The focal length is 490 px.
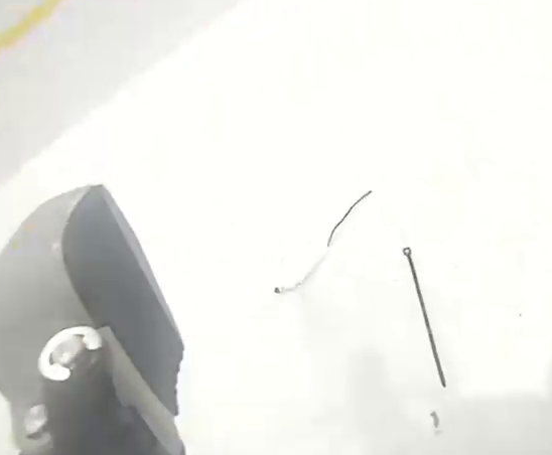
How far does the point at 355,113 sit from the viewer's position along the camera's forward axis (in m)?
0.36

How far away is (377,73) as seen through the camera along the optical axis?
36.3 cm

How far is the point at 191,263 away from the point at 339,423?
16.1 centimetres

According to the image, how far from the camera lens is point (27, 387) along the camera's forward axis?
8.3 centimetres

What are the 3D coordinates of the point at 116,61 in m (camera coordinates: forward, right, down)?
(1.576, -0.490, -0.514)

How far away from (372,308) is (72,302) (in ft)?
0.79

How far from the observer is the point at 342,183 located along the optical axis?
0.34 metres

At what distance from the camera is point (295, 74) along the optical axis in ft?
1.30

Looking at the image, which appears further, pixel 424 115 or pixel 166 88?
pixel 166 88

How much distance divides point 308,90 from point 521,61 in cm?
16.5

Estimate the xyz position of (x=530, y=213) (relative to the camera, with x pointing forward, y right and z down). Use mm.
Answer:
(278, 158, -8)

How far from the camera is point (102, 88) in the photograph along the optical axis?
156.3 centimetres

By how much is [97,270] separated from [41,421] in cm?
2.7

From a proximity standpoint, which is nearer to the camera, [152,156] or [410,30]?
[410,30]

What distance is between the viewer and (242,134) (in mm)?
400

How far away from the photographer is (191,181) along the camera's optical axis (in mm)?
406

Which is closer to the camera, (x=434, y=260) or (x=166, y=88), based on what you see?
(x=434, y=260)
